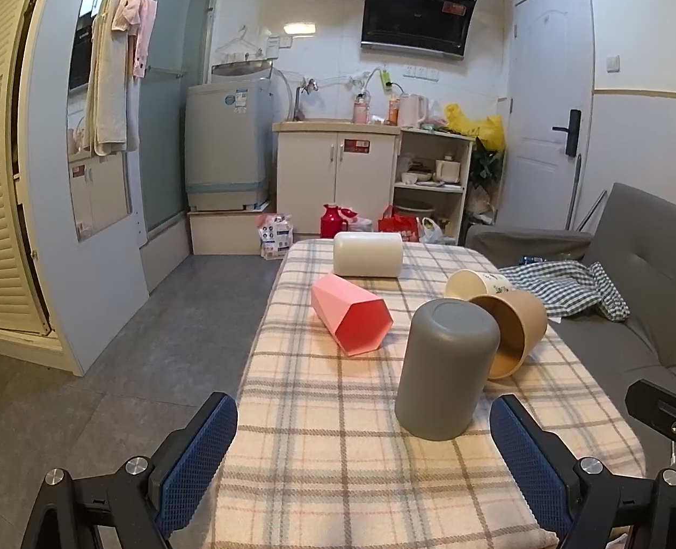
Checking pixel 180,348 against pixel 252,433, the one with less depth is pixel 252,433.
From where the picture was taken, the checked beige tablecloth near 354,453 is about 23 centimetres away.
The segment joining pixel 566,220 and the checked beige tablecloth near 354,453 has a length of 158 centimetres.
Measured from the camera, pixel 551,249 is 108 centimetres away.
Pixel 216,262 lies at roughly 189 centimetres from the camera.
From where the picture was taken, pixel 239,133 is about 170 centimetres away.
The range from the camera to pixel 566,220 is 130 centimetres.
The z-distance from the camera to pixel 587,212 is 116 centimetres.
